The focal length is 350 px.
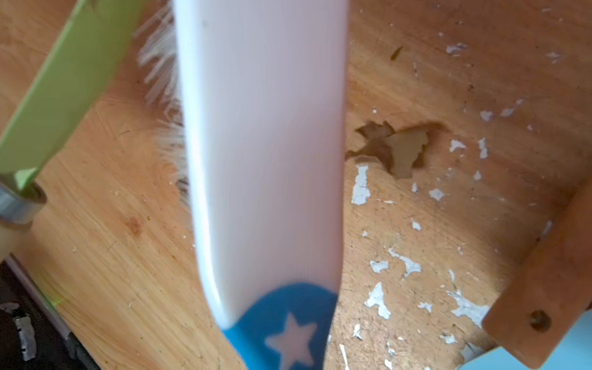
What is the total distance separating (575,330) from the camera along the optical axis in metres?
0.13

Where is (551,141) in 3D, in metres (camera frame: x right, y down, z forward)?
(0.107, -0.017, 0.148)

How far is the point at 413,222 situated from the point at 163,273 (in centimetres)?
17.7

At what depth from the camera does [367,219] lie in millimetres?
183

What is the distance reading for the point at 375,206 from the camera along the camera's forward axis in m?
0.18

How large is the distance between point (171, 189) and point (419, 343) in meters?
0.18

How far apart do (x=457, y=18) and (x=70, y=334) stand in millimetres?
363

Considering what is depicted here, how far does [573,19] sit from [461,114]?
0.172 feet

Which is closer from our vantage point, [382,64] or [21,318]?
[382,64]

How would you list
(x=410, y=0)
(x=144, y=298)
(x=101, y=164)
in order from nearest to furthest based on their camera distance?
(x=410, y=0) < (x=144, y=298) < (x=101, y=164)

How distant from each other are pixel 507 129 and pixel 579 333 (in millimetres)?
81

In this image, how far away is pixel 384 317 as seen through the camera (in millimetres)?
179

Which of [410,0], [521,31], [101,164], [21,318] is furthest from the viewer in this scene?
[21,318]

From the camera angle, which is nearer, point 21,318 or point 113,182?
point 113,182

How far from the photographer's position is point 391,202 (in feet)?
0.58

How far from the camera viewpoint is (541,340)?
0.391 ft

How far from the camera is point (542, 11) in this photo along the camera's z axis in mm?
150

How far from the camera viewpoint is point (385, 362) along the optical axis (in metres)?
0.18

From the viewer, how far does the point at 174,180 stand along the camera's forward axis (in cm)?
24.6

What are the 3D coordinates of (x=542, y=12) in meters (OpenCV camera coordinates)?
(0.103, -0.067, 0.150)

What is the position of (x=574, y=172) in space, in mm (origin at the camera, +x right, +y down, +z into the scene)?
(115, -5, 144)

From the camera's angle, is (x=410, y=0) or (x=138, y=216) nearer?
(x=410, y=0)

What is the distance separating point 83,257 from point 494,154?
308 mm
